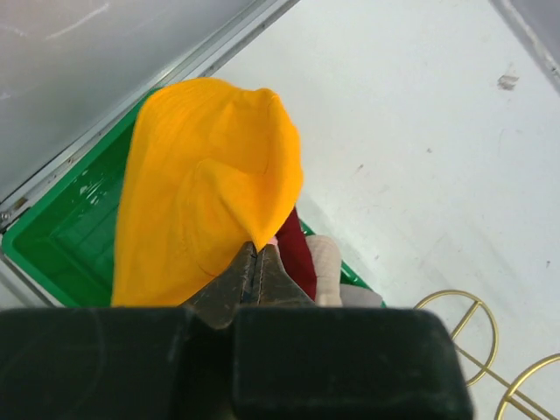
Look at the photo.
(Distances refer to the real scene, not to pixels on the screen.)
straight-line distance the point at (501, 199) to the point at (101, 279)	55.2 cm
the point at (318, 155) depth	45.3 cm
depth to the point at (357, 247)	46.3 cm
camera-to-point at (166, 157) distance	17.8 cm
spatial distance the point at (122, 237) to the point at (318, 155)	32.1 cm
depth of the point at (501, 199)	48.4 cm
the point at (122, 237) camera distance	17.7 cm
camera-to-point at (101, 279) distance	42.5 cm
